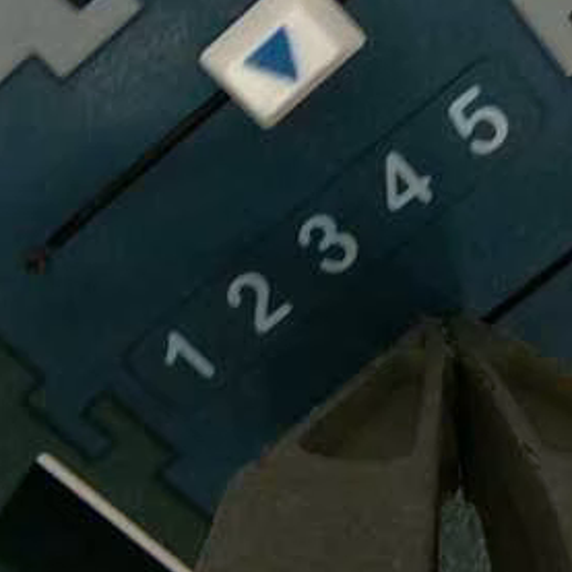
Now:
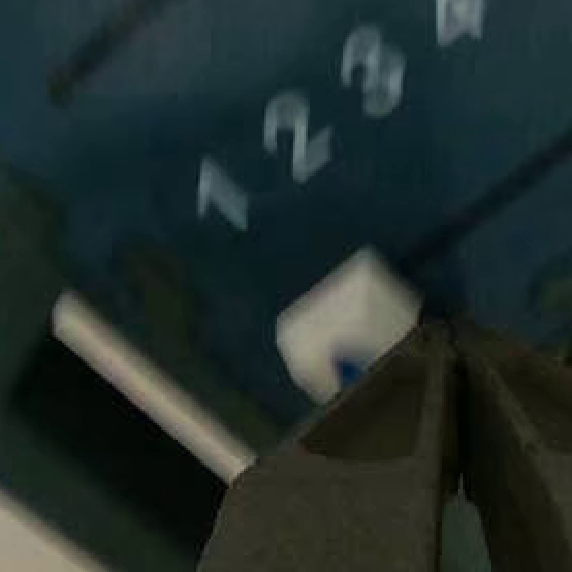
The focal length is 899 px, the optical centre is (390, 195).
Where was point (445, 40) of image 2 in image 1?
[395, 204]
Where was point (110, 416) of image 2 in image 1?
[85, 548]
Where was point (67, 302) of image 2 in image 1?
[44, 449]
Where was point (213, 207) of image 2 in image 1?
[182, 359]
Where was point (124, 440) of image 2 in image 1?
out of view
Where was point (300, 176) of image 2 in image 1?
[263, 328]
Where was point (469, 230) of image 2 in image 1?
hidden
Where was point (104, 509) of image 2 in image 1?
out of view
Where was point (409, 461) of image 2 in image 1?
on the gripper
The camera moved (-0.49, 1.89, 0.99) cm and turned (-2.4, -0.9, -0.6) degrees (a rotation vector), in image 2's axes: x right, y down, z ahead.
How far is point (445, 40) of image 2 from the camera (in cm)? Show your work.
In image 1: (395, 204)
Lens distortion: small
With the camera's turn undone = (395, 204) rotated by (2.4, 0.9, 0.6) degrees = (409, 166)
Parallax in y = 166 − 40 = 126 px
Pixels from centre = 166 − 195 = -29 px
Depth = (focal length × move down − pixels from centre × move ahead) / parallax = (899 × 1.89 − (-29) × 0.99) / 126 = (1699.11 − (-28.71)) / 126 = 1727.82 / 126 = 13.7 cm
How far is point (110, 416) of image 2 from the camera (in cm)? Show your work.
In image 1: (85, 548)
Lens distortion: small
With the camera's turn undone = (85, 548) rotated by (2.4, 0.9, 0.6) degrees = (102, 500)
Parallax in y = 500 − 416 = 84 px
Pixels from centre = 500 − 195 = 305 px
Depth = (focal length × move down − pixels from centre × move ahead) / parallax = (899 × 1.89 − 305 × 0.99) / 84 = (1699.11 − 301.95) / 84 = 1397.16 / 84 = 16.6 cm
